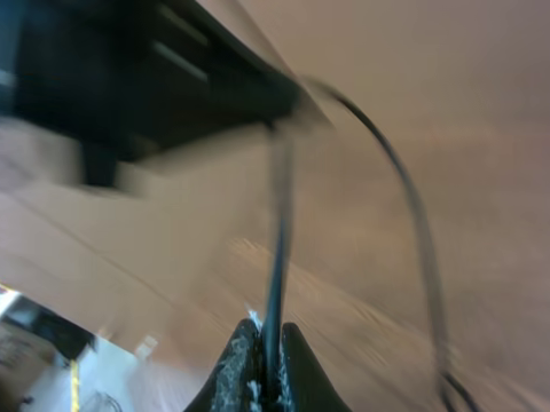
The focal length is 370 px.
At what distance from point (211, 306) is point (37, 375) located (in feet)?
11.824

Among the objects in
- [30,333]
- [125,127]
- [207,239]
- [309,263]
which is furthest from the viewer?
[30,333]

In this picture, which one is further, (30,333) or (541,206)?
(30,333)

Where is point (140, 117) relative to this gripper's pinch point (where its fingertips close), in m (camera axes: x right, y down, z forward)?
(-0.050, -0.067, 0.041)

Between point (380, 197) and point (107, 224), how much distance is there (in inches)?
23.01

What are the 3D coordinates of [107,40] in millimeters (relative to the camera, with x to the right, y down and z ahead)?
(-56, -55, 124)

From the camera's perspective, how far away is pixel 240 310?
74.5cm

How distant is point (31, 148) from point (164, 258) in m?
0.361

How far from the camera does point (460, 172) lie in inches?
23.53

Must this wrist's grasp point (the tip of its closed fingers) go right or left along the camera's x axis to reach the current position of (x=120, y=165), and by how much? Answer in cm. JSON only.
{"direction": "left", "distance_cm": 6.3}

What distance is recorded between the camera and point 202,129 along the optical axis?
15.2cm

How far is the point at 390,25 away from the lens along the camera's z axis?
601 millimetres

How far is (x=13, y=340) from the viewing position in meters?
3.297

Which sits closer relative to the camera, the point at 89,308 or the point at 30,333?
the point at 89,308

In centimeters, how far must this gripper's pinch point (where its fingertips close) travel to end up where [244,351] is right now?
2.3

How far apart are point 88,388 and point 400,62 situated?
9.971ft

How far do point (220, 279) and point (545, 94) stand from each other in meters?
0.707

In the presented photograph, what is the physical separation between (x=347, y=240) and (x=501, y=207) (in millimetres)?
251

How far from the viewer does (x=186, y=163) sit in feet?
2.908

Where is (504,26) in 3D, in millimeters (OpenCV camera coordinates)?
(303, -237, 483)

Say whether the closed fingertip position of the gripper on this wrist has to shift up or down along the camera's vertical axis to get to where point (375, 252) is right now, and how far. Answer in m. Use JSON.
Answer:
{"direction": "down", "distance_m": 0.041}

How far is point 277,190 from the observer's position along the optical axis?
0.973m

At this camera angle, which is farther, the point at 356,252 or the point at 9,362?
the point at 9,362

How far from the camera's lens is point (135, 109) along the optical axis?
5.24 inches

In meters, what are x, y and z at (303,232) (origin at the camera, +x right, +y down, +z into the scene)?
(0.058, 0.056, 0.776)

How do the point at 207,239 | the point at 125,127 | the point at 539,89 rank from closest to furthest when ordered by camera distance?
the point at 125,127, the point at 539,89, the point at 207,239

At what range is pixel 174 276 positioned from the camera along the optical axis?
91.1 cm
